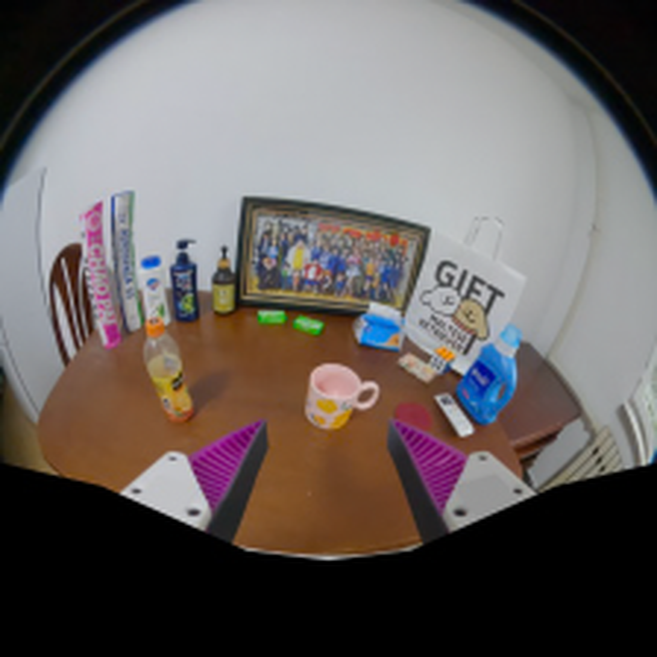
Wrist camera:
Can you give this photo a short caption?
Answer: Assorted household items on a wooden table
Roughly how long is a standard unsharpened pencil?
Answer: A standard unsharpened pencil is about 19 centimetres long.
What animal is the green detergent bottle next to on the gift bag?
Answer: The detergent bottle is blue; the bag shows cartoon dogs.
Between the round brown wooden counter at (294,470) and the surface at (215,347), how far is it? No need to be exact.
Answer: About 39 centimetres
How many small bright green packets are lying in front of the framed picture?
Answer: Two
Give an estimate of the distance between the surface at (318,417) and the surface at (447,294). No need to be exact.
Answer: About 50 centimetres
